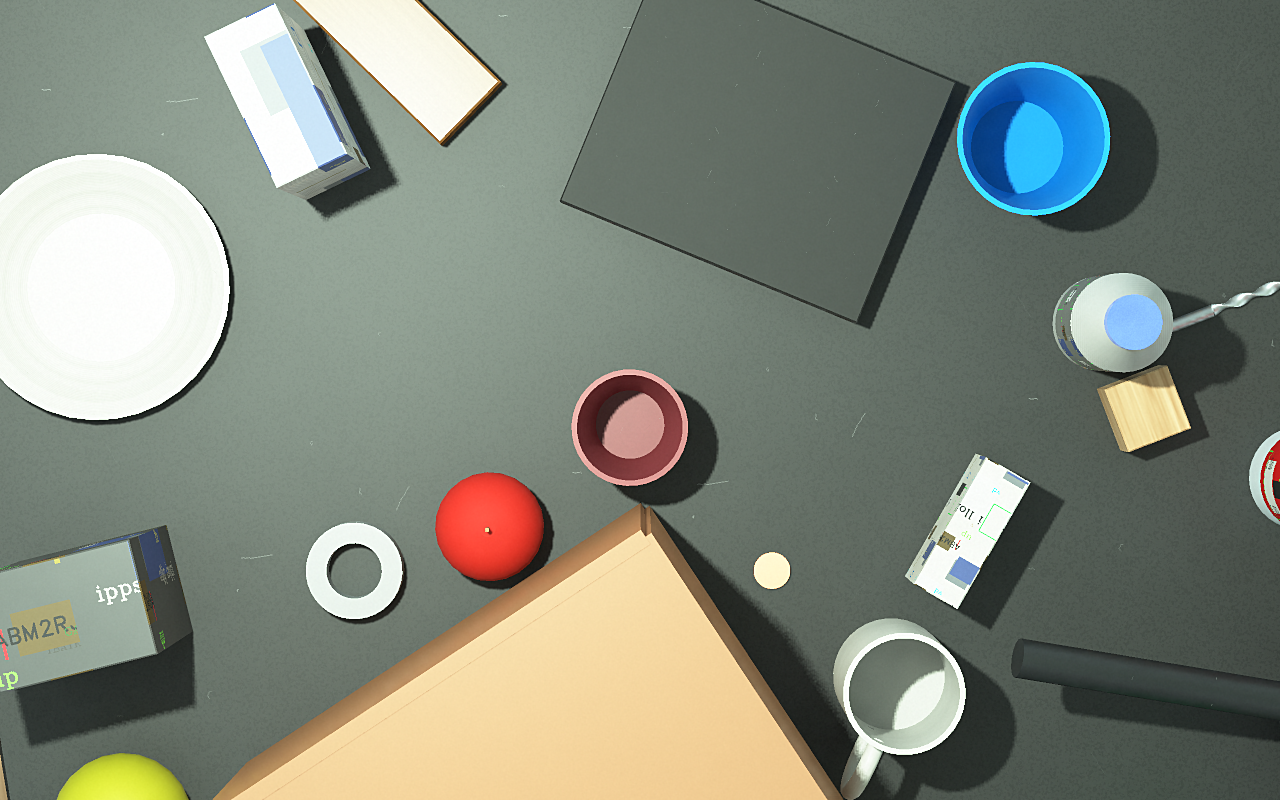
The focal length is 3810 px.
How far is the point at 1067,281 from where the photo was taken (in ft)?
7.257

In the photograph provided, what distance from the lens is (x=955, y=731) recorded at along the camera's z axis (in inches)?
87.24

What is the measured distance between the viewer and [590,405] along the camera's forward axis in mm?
2165

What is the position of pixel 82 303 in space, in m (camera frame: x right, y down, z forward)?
(-0.323, -0.056, 2.208)

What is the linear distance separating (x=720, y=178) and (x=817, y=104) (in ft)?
0.229

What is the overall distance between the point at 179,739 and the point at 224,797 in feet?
0.820

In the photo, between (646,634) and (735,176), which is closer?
(646,634)

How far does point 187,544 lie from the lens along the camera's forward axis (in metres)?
2.214

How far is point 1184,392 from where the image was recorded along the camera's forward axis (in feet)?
7.260

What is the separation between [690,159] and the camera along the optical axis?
2177 mm

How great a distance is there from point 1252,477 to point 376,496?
508 millimetres

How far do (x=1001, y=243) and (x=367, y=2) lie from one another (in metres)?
0.392

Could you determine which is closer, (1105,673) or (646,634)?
(646,634)

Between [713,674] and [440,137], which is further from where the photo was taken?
[440,137]

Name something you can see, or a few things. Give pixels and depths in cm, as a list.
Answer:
- box [759, 146]: 217.7 cm
- bottle [1113, 322]: 205.7 cm

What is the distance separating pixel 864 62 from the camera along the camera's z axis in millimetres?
2176

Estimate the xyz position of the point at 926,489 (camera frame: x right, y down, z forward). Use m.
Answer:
(0.167, 0.052, 2.214)

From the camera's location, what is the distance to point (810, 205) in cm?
217.8
